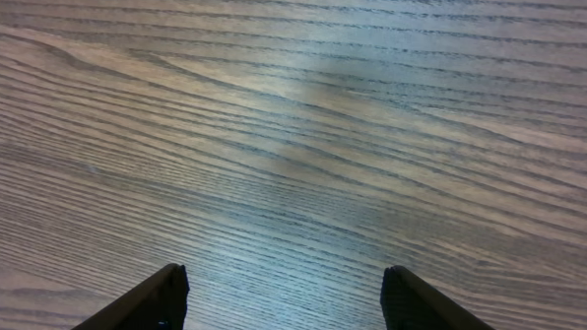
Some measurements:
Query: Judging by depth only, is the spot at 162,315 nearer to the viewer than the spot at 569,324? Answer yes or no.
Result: Yes.
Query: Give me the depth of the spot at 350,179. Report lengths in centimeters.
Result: 17.5 cm.
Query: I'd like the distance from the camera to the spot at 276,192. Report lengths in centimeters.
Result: 18.1 cm.
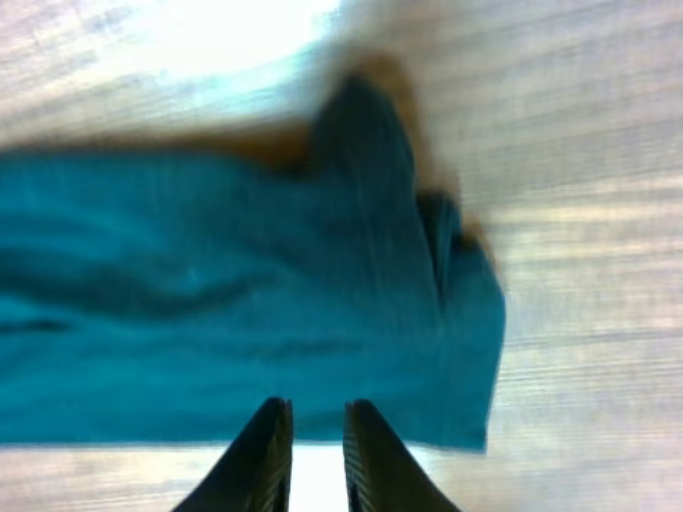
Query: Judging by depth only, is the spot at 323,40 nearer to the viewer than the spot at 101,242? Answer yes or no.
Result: Yes.
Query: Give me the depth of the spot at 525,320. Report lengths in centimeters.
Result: 20.8 cm.
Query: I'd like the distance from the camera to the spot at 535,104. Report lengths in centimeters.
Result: 15.8 cm.
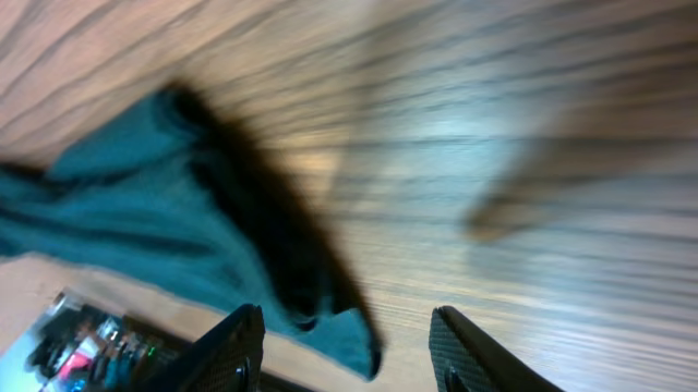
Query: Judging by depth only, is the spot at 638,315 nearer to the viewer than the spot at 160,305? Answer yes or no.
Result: Yes.
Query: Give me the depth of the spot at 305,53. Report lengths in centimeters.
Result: 7.5 cm.
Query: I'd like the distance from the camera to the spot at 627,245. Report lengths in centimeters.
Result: 7.7 cm.
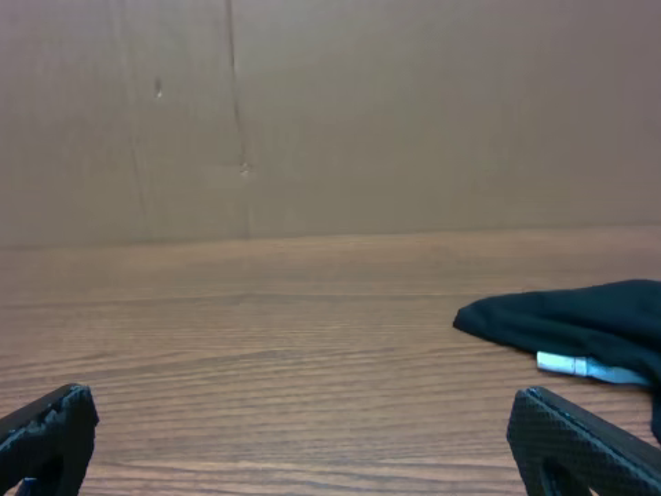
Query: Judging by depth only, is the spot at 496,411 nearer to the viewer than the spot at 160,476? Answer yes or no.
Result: No.
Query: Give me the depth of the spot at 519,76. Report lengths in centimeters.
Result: 57.2 cm.
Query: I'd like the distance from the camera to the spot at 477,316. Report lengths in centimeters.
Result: 42.3 cm.
